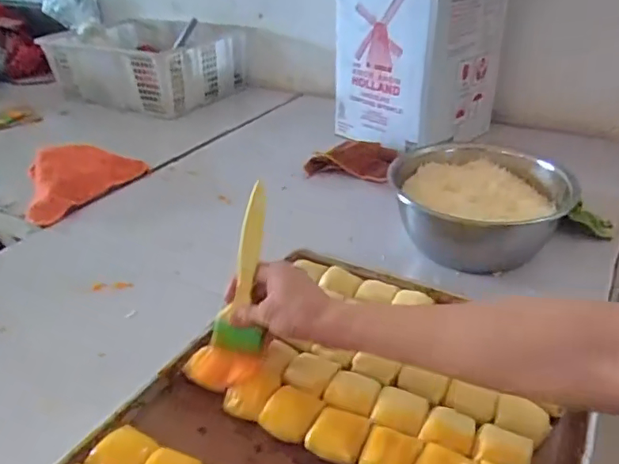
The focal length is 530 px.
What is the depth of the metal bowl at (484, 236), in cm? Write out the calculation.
Edge pixels: (395, 196), (581, 196)
Actual span ~ 26.7 cm
Span in the image = 581 - 395 = 186 px
Depth = focal length * actual span / span in the image = 530 * 26.7 / 186 = 76.1 cm
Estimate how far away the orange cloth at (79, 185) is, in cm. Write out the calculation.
Edge pixels: (28, 221), (140, 160)
Actual span ~ 23.0 cm
Span in the image = sqrt((140 - 28)**2 + (221 - 160)**2) = 128 px
Depth = focal length * actual span / span in the image = 530 * 23.0 / 128 = 95.2 cm
